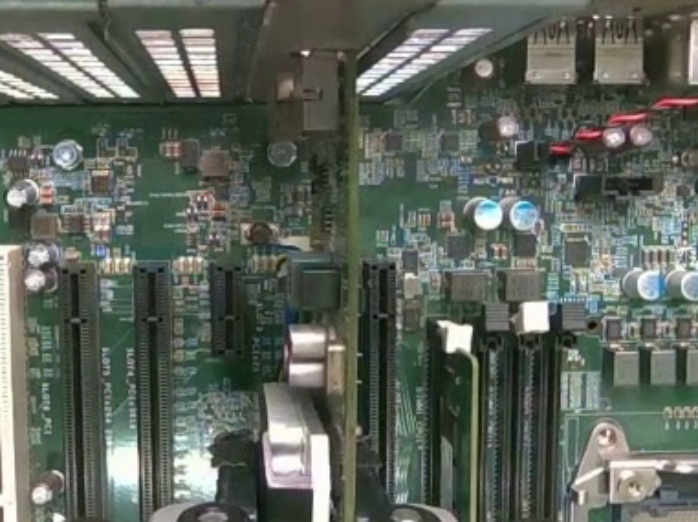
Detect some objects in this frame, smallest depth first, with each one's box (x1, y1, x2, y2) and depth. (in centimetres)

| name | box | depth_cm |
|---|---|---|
| silver cylindrical capacitor | [5, 178, 40, 209] | 19.5 |
| silver cylindrical capacitor | [464, 196, 504, 233] | 19.6 |
| black expansion slot | [359, 260, 398, 500] | 19.8 |
| black expansion slot | [57, 262, 106, 517] | 20.0 |
| silver cylindrical capacitor | [621, 269, 663, 302] | 20.2 |

